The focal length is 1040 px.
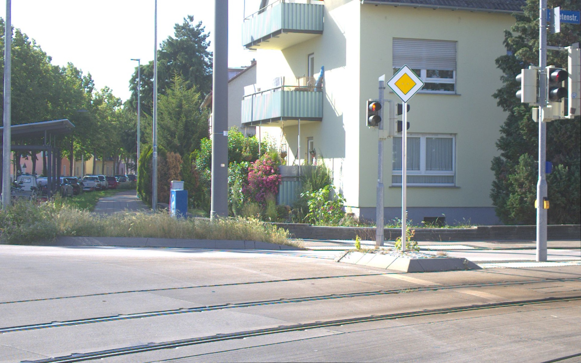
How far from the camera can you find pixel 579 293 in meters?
12.7

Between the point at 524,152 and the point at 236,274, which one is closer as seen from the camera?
the point at 236,274

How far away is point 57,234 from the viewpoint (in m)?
21.1

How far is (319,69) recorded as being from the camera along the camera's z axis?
34.7 meters

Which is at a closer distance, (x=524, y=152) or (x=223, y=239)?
(x=223, y=239)

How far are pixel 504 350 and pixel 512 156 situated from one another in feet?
76.2

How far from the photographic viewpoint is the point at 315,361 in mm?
7978

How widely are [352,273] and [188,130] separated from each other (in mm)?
57671

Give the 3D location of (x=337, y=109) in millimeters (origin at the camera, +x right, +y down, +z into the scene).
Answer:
(1540, -2158, 32675)

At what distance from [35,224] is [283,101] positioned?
13.5m

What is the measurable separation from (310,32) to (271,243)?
13562mm

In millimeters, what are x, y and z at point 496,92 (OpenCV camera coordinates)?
(6246, -2557, 31104)

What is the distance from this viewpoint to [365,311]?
35.3 ft

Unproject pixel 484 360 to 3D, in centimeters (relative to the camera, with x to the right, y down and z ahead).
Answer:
(155, 144, 824)

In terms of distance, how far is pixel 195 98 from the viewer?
2819 inches

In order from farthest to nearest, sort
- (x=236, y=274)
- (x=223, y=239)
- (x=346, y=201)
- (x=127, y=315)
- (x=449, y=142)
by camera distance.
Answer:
(x=449, y=142), (x=346, y=201), (x=223, y=239), (x=236, y=274), (x=127, y=315)

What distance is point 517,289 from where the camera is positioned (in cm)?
1298

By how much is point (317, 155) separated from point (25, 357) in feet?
88.4

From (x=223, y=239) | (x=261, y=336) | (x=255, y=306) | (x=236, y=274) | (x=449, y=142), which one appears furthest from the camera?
(x=449, y=142)

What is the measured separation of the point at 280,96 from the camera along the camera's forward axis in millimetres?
33729

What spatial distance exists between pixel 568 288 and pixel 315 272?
3390mm

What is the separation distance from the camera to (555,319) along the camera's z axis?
34.7ft

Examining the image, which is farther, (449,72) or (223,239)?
(449,72)
